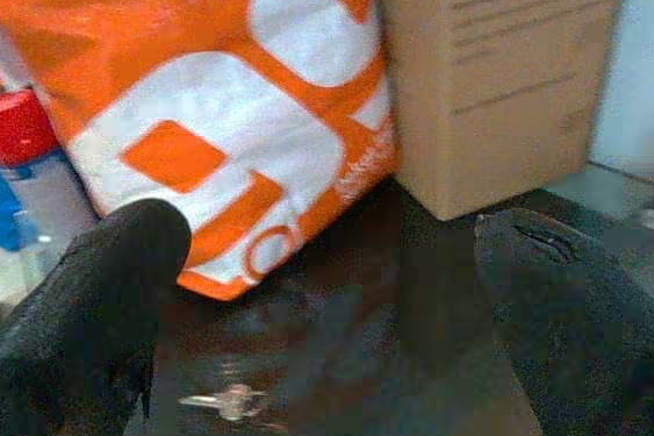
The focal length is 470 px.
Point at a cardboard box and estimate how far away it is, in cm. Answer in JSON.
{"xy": [501, 2], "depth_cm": 36.5}
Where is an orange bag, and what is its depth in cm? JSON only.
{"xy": [201, 49], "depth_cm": 34.2}
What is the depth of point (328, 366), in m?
0.381
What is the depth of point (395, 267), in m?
0.447
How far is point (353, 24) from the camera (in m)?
0.399
